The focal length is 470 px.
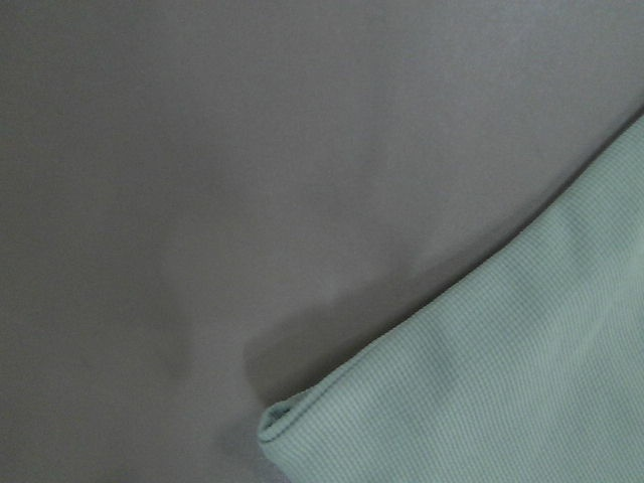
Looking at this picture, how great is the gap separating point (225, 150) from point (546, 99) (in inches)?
5.15

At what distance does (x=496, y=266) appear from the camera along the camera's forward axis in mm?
191

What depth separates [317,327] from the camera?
0.183 m

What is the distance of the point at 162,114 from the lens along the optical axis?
0.168 metres

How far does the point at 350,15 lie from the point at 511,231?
10.7 cm

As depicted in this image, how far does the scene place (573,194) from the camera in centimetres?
19.6

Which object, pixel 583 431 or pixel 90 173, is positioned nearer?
pixel 90 173

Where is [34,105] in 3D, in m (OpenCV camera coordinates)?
(-0.099, -0.048, 0.161)

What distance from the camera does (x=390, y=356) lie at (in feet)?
0.566

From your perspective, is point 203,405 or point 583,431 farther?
point 583,431

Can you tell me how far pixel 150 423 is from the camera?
17.7 cm

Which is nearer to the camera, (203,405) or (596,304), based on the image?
(203,405)

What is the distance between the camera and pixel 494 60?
0.610 feet

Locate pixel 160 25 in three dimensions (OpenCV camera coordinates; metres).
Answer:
(-0.057, -0.077, 0.165)

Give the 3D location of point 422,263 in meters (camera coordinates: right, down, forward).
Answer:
(0.039, 0.007, 0.185)

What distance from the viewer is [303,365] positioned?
0.604 ft

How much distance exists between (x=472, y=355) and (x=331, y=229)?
0.074m

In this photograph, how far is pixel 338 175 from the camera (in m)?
0.181

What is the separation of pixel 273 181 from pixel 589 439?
0.175 meters

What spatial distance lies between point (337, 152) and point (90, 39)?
0.095m

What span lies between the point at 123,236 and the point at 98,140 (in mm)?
35
